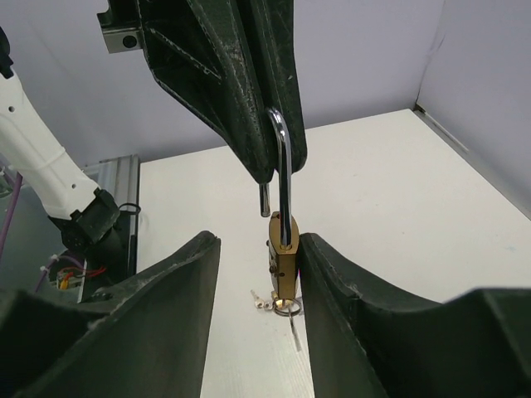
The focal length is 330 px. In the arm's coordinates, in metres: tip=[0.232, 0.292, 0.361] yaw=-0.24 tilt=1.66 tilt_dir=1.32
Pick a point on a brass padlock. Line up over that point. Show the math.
Brass padlock: pixel (283, 242)
Where the gripper would land: (257, 237)
Error right in the picture ≈ 0.012 m
Error up in the picture ≈ -0.014 m
Picture right, in the arm's axes = (cos(yaw), sin(yaw)) = (cos(-0.24), sin(-0.24)) = (0.971, -0.238)
Picture up, in the arm's axes = (-sin(yaw), cos(yaw)) = (0.238, 0.971)
Move = error right × picture right + error up × picture up = 0.012 × (0.971, -0.238) + (-0.014) × (0.238, 0.971) = (0.008, -0.016) m
New position = tip + move = (0.232, 0.292) + (0.008, -0.016) = (0.240, 0.276) m
Distance to move = √(0.008² + (-0.016)²) = 0.018 m
Lined up before the move (within 0.02 m)? 0.018 < 0.02, so yes
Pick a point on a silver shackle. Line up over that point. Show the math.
Silver shackle: pixel (275, 116)
Where the gripper would land: (257, 237)
Error right in the picture ≈ 0.011 m
Error up in the picture ≈ 0.005 m
Picture right, in the arm's axes = (cos(yaw), sin(yaw)) = (cos(-0.24), sin(-0.24)) = (0.971, -0.238)
Picture up, in the arm's axes = (-sin(yaw), cos(yaw)) = (0.238, 0.971)
Move = error right × picture right + error up × picture up = 0.011 × (0.971, -0.238) + 0.005 × (0.238, 0.971) = (0.012, 0.002) m
New position = tip + move = (0.232, 0.292) + (0.012, 0.002) = (0.244, 0.294) m
Distance to move = √(0.012² + 0.002²) = 0.012 m
Lined up before the move (within 0.02 m)? 0.012 < 0.02, so yes
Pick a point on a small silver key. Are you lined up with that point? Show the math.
Small silver key: pixel (259, 303)
Where the gripper would land: (257, 237)
Error right in the picture ≈ -0.027 m
Error up in the picture ≈ 0.147 m, ignoring height (the point only appears below the landing spot because of the viewpoint)
Picture right, in the arm's axes = (cos(yaw), sin(yaw)) = (cos(-0.24), sin(-0.24)) = (0.971, -0.238)
Picture up, in the arm's axes = (-sin(yaw), cos(yaw)) = (0.238, 0.971)
Move = error right × picture right + error up × picture up = -0.027 × (0.971, -0.238) + 0.147 × (0.238, 0.971) = (0.009, 0.149) m
New position = tip + move = (0.232, 0.292) + (0.009, 0.149) = (0.241, 0.441) m
Distance to move = √(0.009² + 0.149²) = 0.149 m
Lined up (within 0.02 m)? 0.149 ≥ 0.02, so no
